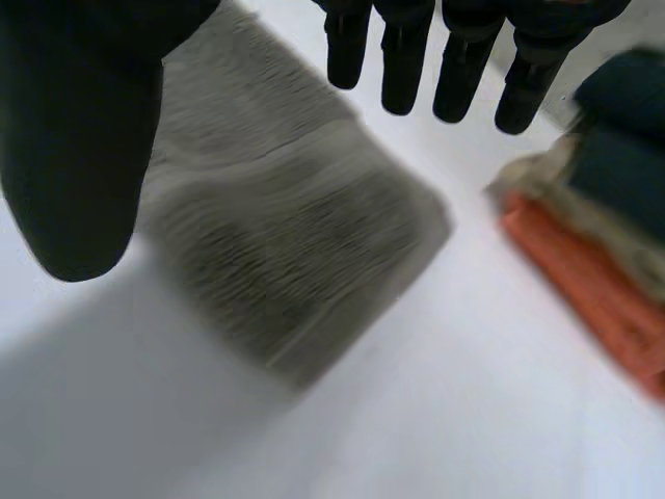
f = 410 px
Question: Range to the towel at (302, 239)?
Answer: I'd estimate 21.8 cm.

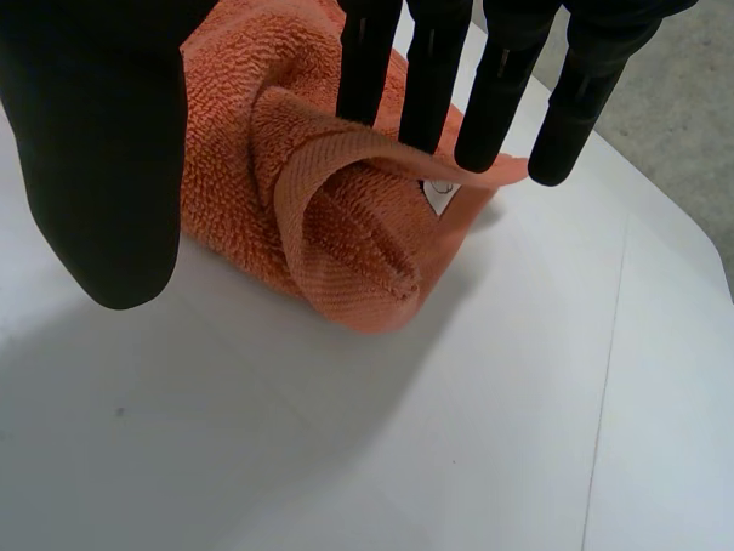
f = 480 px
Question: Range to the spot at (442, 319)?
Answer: I'd estimate 18.2 cm.

